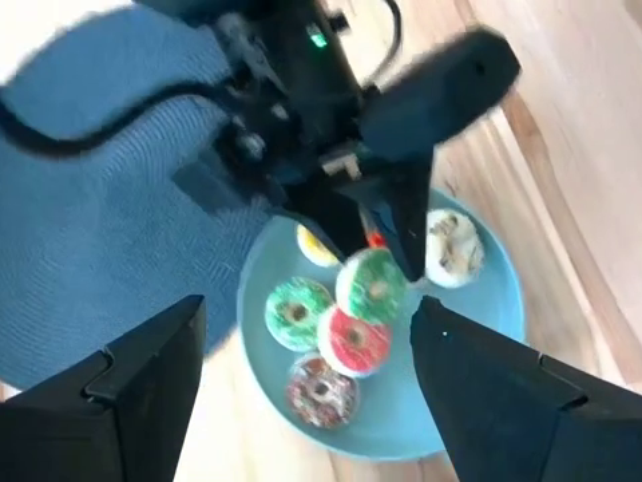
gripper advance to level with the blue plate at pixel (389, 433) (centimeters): 12.7
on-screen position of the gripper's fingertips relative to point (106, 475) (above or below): above
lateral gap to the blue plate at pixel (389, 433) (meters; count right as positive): 0.064
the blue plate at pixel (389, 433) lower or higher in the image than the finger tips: lower
